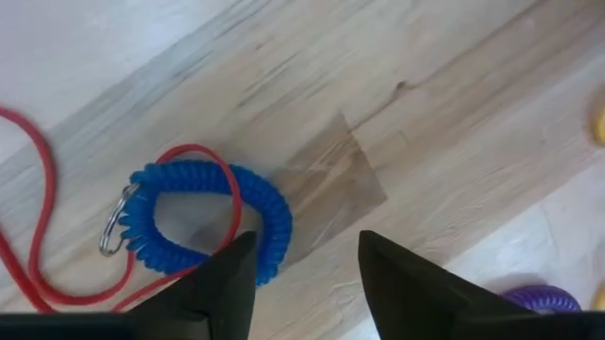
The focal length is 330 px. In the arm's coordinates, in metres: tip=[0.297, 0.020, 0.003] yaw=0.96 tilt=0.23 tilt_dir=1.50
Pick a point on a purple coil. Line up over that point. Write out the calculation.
Purple coil: at (540, 298)
Going straight down, the gripper lands at: (301, 228)
Offset right in the picture ≈ 0.116 m
Offset up in the picture ≈ -0.044 m
Picture right, in the arm's axes = (cos(yaw), sin(yaw)) = (cos(0.96), sin(0.96)) = (0.574, 0.819)
Picture up, in the arm's axes = (-sin(yaw), cos(yaw)) = (-0.819, 0.574)
Move = offset right · picture right + offset up · picture up = 0.116 · (0.574, 0.819) + (-0.044) · (-0.819, 0.574) = (0.103, 0.070) m
Goal = tip + move = (0.297, 0.020) + (0.103, 0.070) = (0.400, 0.090) m
Distance to move = √(0.103² + 0.070²) = 0.125 m
Lined up before the move (within 0.02 m)? 0.125 ≥ 0.02, so no
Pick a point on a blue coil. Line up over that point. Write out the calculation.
Blue coil: at (181, 176)
Going straight down, the gripper lands at: (301, 228)
Offset right in the picture ≈ -0.040 m
Offset up in the picture ≈ 0.023 m
Picture right, in the arm's axes = (cos(yaw), sin(yaw)) = (cos(0.96), sin(0.96)) = (0.574, 0.819)
Picture up, in the arm's axes = (-sin(yaw), cos(yaw)) = (-0.819, 0.574)
Move = offset right · picture right + offset up · picture up = -0.040 · (0.574, 0.819) + 0.023 · (-0.819, 0.574) = (-0.042, -0.020) m
Goal = tip + move = (0.297, 0.020) + (-0.042, -0.020) = (0.255, 0.000) m
Distance to move = √((-0.042)² + (-0.020)²) = 0.047 m
Lined up before the move (within 0.02 m)? 0.047 ≥ 0.02, so no
